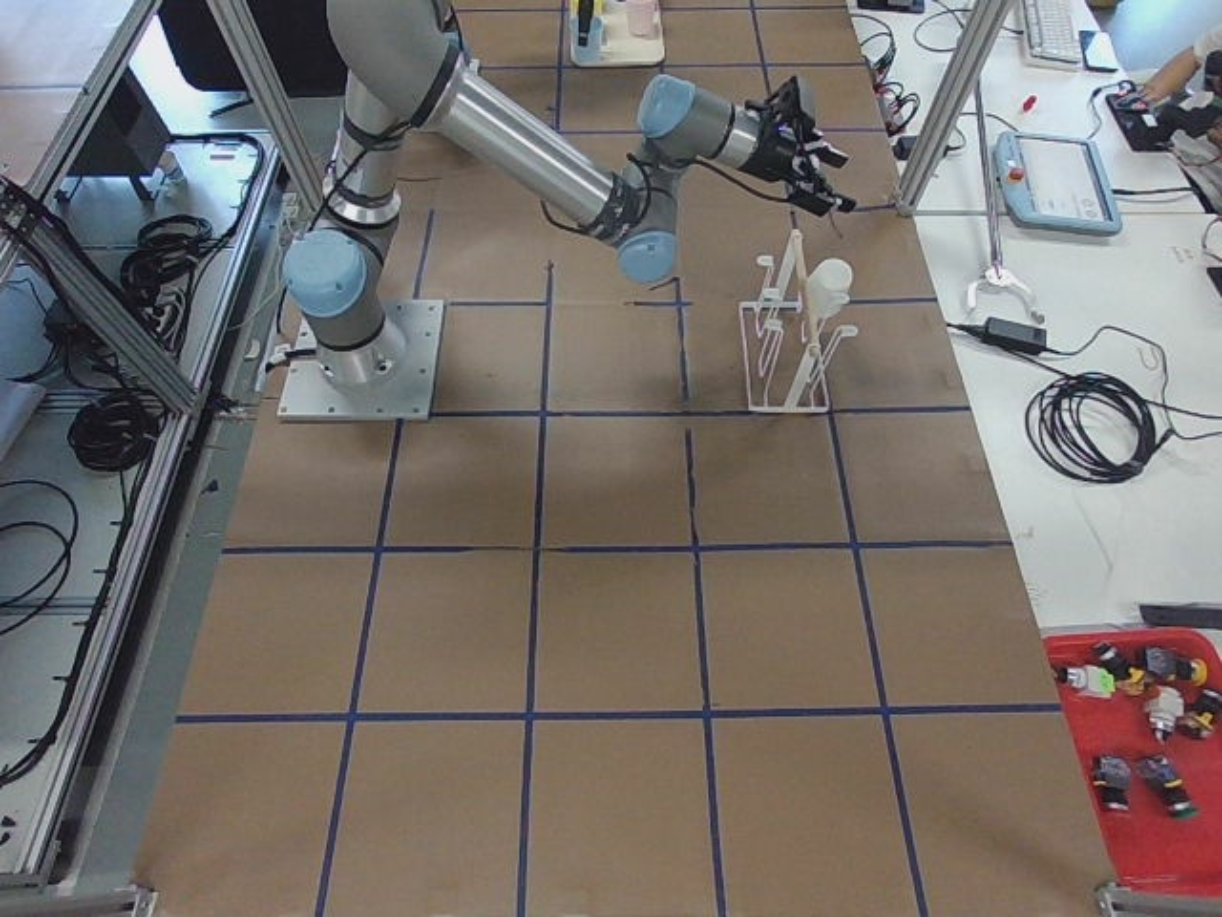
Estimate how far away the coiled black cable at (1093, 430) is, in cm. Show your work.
Endpoints: (1055, 383), (1131, 476)
True size ≈ 20.3 cm
Size in pixels = √((1131 − 1055)² + (476 − 383)²) = 120 px
Focal length ≈ 700 px
Distance from the camera = focal length × true size ÷ size in pixels = 700 × 20.3 ÷ 120 = 118.4 cm
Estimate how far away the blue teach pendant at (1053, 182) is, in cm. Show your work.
Endpoints: (996, 177), (1110, 188)
True size ≈ 23.8 cm
Size in pixels = √((1110 − 996)² + (188 − 177)²) = 115 px
Distance from the camera = focal length × true size ÷ size in pixels = 700 × 23.8 ÷ 115 = 144.9 cm
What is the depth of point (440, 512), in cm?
109.5
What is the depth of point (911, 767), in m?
0.909
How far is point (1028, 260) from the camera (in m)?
1.446
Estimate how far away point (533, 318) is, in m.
1.281
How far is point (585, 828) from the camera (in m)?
0.879
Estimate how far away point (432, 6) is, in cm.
76.0
